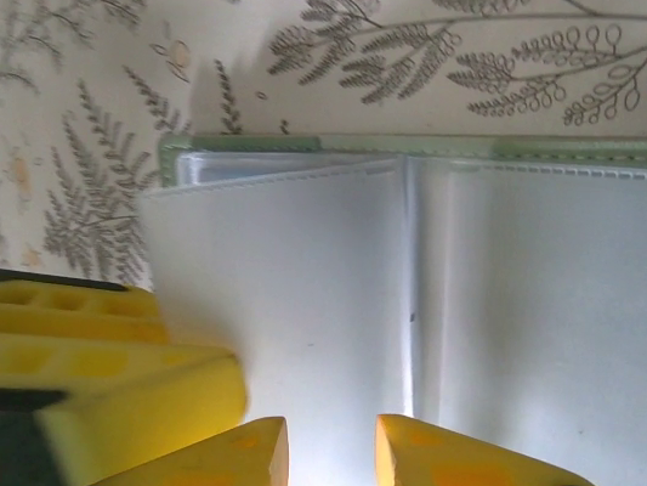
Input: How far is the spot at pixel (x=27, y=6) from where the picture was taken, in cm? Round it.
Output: ~18 centimeters
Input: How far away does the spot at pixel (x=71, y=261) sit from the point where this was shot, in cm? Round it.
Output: ~21 centimeters
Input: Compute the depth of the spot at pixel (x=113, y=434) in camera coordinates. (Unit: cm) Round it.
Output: ~7 centimeters
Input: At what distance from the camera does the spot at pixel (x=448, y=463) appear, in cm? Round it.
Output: ~7 centimeters
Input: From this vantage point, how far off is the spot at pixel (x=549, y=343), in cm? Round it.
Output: ~9 centimeters
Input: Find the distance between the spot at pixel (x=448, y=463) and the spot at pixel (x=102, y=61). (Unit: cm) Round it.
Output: ~16 centimeters
